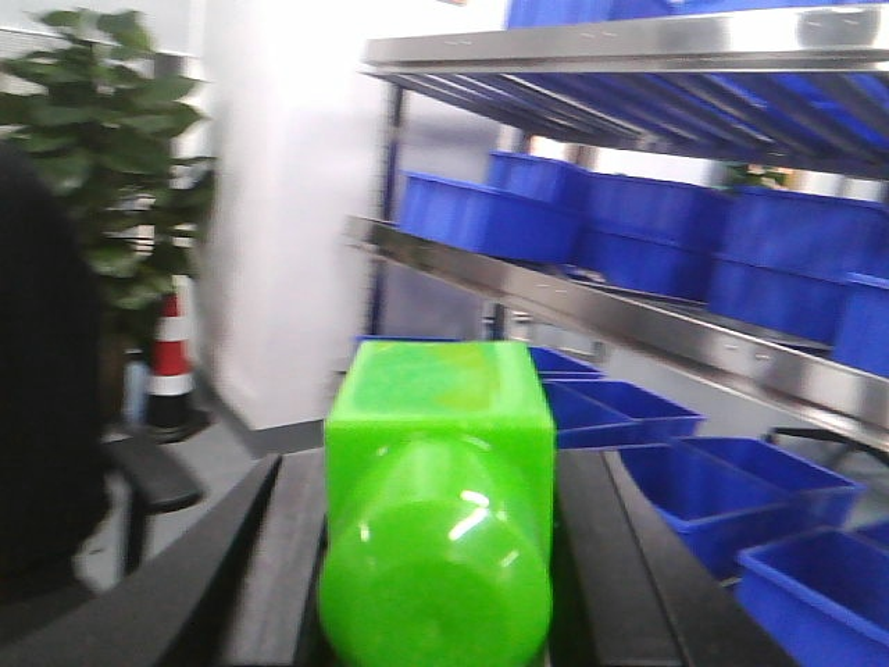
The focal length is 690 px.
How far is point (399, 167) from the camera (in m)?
2.27
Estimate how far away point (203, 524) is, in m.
0.09
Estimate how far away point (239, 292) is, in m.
2.44
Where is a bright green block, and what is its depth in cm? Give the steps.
Location: (438, 418)
Edges: (326, 501), (551, 507)
Apparent size = √((551 - 326)² + (507 - 501)²) = 225 px
Physical size ≈ 2.8 cm
Distance from the camera = focal length · physical size / apparent size = 690 · 2.8 / 225 = 8.6 cm
